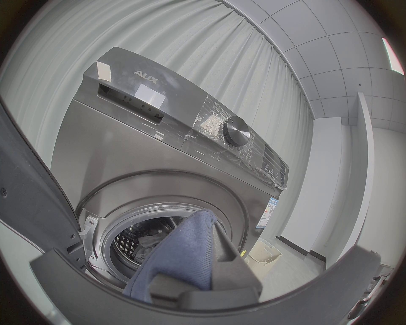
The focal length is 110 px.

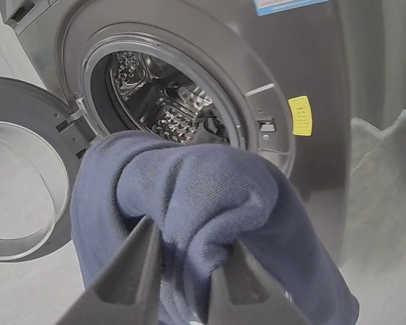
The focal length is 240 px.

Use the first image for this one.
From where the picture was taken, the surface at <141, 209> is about 17 cm away.
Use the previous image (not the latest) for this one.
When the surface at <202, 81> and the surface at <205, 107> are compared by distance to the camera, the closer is the surface at <205, 107>.
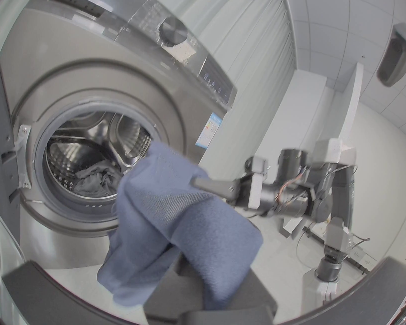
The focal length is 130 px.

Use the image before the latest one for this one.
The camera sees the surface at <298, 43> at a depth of 20 cm.
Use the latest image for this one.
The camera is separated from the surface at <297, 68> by 204 cm.
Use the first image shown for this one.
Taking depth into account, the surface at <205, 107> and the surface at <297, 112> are 206 cm apart.
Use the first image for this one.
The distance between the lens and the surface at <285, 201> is 149 cm.
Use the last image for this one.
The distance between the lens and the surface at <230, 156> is 184 cm.
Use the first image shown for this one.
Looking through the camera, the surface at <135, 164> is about 15 cm away.
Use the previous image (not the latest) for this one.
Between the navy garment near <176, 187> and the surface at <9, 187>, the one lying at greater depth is the surface at <9, 187>.
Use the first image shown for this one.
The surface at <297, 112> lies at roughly 135 cm from the camera.
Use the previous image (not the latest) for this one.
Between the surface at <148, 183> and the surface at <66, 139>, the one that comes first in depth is the surface at <148, 183>.
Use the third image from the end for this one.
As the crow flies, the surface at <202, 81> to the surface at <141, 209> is 86 cm.
